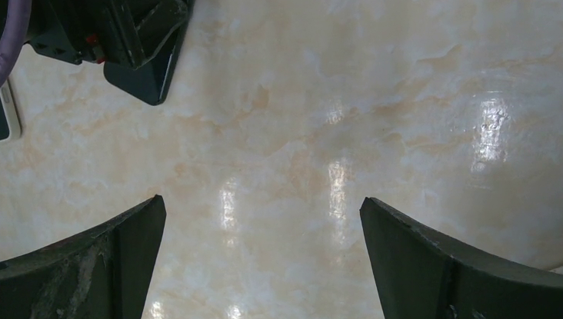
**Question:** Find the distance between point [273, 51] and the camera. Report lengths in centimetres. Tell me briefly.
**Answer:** The depth of point [273, 51] is 27.4 cm.

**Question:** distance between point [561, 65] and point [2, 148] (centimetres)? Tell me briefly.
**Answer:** The estimated distance from point [2, 148] to point [561, 65] is 58.1 cm.

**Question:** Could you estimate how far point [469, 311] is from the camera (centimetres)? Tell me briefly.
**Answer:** The distance from the camera to point [469, 311] is 7.1 cm.

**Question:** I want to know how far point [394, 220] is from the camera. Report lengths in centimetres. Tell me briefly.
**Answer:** The camera depth at point [394, 220] is 11.4 cm.

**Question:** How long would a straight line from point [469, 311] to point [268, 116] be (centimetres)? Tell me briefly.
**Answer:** The distance separating point [469, 311] and point [268, 116] is roughly 23.1 cm.

